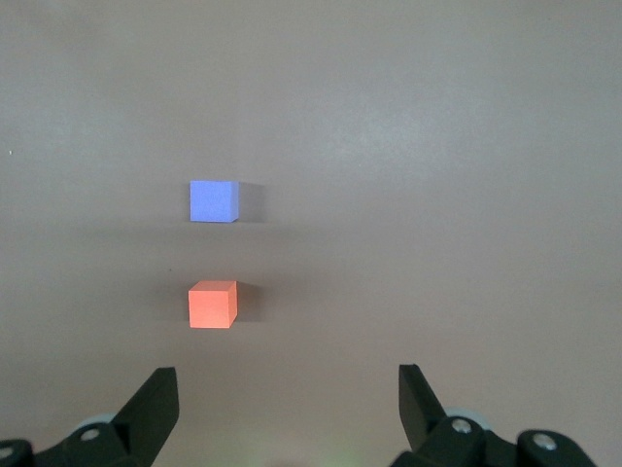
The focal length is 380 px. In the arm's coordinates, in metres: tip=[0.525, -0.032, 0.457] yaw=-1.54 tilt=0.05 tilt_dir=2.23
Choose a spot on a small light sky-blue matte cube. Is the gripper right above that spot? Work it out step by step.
Small light sky-blue matte cube: at (215, 199)
Going straight down, the gripper lands at: (315, 230)
Offset right in the image ≈ -0.145 m
Offset up in the image ≈ 0.056 m
Image right, in the arm's axes = (cos(yaw), sin(yaw)) = (cos(-1.54), sin(-1.54)) = (0.031, -1.000)
Image up, in the arm's axes = (-sin(yaw), cos(yaw)) = (1.000, 0.031)
Move = offset right × image right + offset up × image up = -0.145 × (0.031, -1.000) + 0.056 × (1.000, 0.031) = (0.052, 0.147) m
New position = tip + move = (0.525, -0.032) + (0.052, 0.147) = (0.577, 0.115) m
Length of the move = √(0.052² + 0.147²) = 0.156 m
Lined up (within 0.02 m)? 0.156 ≥ 0.02, so no
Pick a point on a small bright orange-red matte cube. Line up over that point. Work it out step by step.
Small bright orange-red matte cube: at (212, 299)
Going straight down, the gripper lands at: (315, 230)
Offset right in the image ≈ -0.159 m
Offset up in the image ≈ -0.098 m
Image right, in the arm's axes = (cos(yaw), sin(yaw)) = (cos(-1.54), sin(-1.54)) = (0.031, -1.000)
Image up, in the arm's axes = (-sin(yaw), cos(yaw)) = (1.000, 0.031)
Move = offset right × image right + offset up × image up = -0.159 × (0.031, -1.000) + (-0.098) × (1.000, 0.031) = (-0.103, 0.156) m
New position = tip + move = (0.525, -0.032) + (-0.103, 0.156) = (0.422, 0.124) m
Length of the move = √((-0.103)² + 0.156²) = 0.187 m
Lined up already (within 0.02 m)? 0.187 ≥ 0.02, so no
